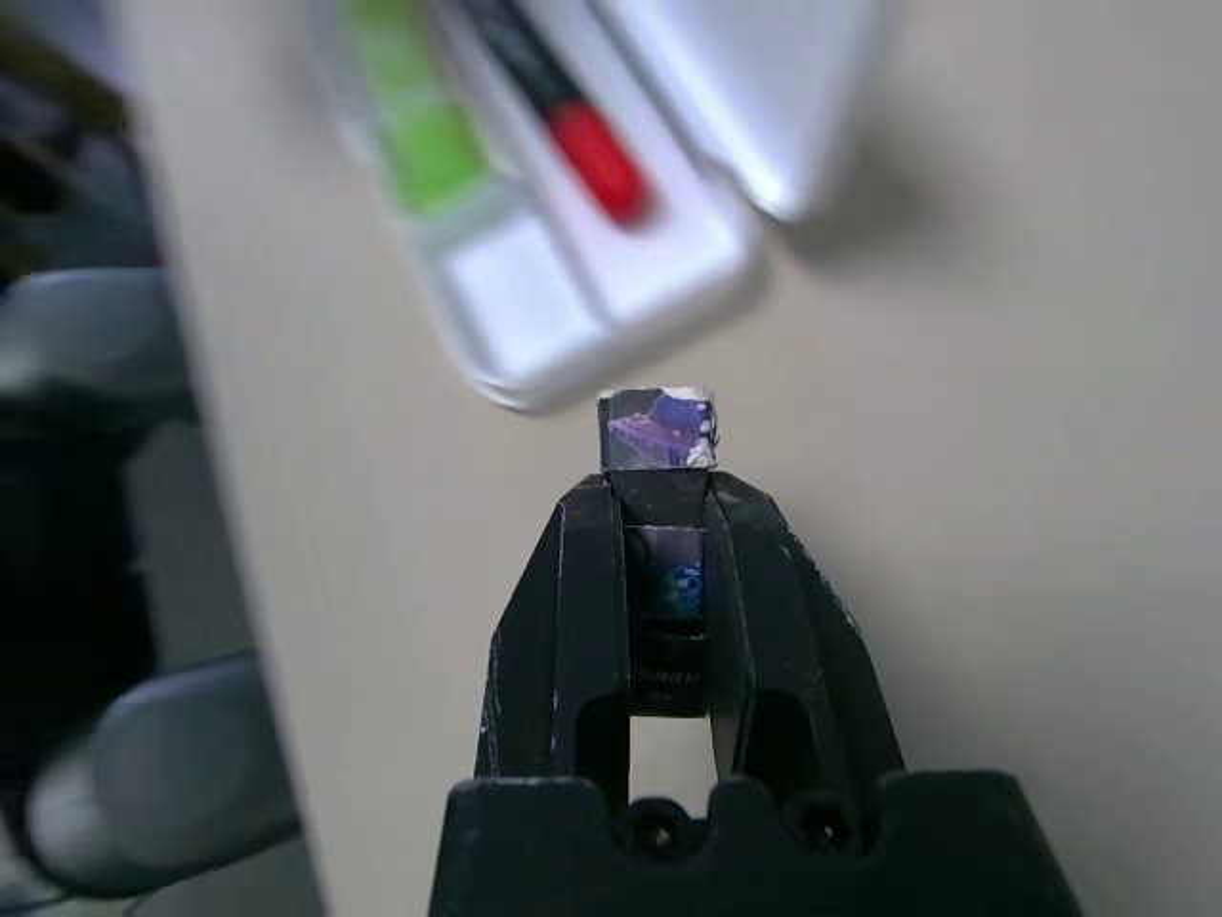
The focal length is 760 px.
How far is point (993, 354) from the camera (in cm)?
18.7
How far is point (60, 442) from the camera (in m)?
0.385
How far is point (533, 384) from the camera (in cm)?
20.3
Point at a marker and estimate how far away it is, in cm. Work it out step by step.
Position in the image: (587, 142)
Edges: (541, 116), (579, 88)
Size in the image = √((579 − 541)² + (116 − 88)²) = 47 px
True size ≈ 1.4 cm
Depth = focal length × true size ÷ size in the image = 760 × 1.4 ÷ 47 = 22.6 cm
